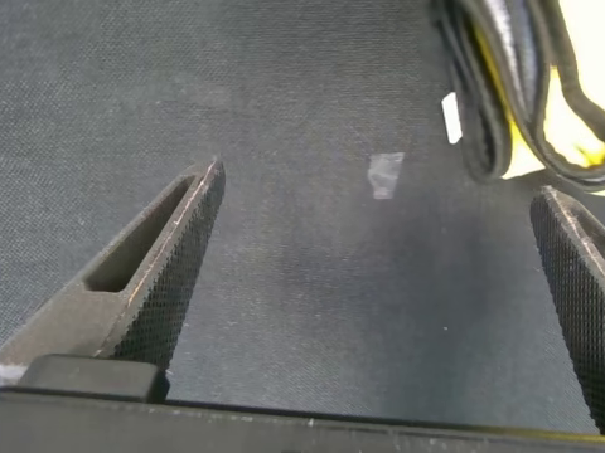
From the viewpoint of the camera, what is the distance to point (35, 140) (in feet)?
0.676

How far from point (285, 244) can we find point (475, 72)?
13.1 cm

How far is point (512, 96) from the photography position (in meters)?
0.175

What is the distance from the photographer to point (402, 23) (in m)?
0.208

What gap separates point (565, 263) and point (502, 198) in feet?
0.469

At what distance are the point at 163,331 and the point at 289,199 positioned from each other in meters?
0.136

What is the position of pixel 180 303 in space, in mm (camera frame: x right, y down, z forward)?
(-29, 19, 100)

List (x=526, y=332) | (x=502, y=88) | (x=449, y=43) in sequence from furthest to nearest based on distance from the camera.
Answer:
(x=526, y=332), (x=449, y=43), (x=502, y=88)

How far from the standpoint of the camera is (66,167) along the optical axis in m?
0.209

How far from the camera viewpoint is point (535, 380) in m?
0.250

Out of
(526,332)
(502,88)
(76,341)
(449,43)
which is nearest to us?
(76,341)

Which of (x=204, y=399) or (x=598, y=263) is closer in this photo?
(x=598, y=263)

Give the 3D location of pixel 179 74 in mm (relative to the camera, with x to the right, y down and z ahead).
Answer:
(-60, -75, 205)

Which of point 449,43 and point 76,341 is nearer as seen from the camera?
point 76,341

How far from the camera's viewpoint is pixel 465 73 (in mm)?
203

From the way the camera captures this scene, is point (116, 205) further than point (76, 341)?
Yes

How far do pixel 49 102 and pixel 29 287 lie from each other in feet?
0.307

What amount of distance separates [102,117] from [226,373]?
0.489 feet

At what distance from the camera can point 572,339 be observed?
92 mm

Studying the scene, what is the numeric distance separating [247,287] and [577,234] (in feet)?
0.546

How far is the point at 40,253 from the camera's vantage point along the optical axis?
0.215m

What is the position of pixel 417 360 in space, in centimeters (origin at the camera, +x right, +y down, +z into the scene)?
(7.0, 8.1, 24.1)

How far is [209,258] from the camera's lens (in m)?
0.222
